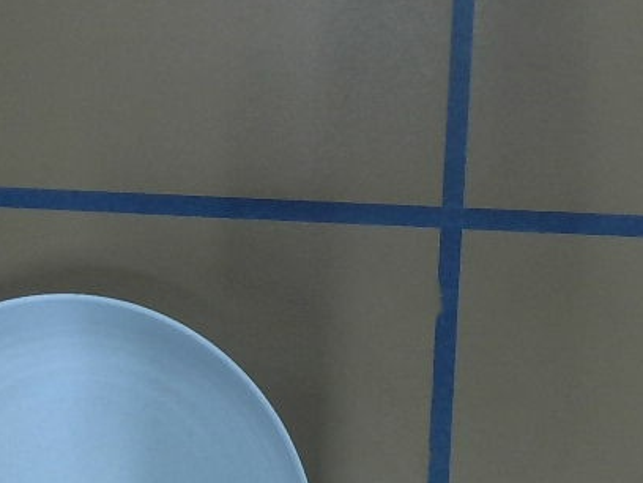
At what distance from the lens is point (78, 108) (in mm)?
364

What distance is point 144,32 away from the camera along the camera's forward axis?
36.5 centimetres

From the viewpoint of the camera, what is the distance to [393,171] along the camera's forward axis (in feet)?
1.15

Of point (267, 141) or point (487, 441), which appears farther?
point (267, 141)

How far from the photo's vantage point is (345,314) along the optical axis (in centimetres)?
34.4

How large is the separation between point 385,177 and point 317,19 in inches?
3.30

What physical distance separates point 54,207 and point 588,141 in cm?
25.8

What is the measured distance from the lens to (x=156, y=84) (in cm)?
36.2

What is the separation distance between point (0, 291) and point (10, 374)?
43mm

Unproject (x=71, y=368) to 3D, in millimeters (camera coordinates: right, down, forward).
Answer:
(-119, 61, 345)

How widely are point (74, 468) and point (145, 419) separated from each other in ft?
0.14

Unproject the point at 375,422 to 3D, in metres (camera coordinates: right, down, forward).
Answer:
(0.026, 0.085, 0.338)

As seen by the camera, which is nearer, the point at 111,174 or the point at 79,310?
the point at 79,310

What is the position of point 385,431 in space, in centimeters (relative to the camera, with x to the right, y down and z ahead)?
(3.0, 8.9, 33.7)

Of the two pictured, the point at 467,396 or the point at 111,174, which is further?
the point at 111,174

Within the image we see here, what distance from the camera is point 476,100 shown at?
350 mm

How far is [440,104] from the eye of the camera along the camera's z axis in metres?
0.35

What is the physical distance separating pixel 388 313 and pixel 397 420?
50 millimetres

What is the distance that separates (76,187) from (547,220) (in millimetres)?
227

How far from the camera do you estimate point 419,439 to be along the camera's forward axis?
13.21 inches

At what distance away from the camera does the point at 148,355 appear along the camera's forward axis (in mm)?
339
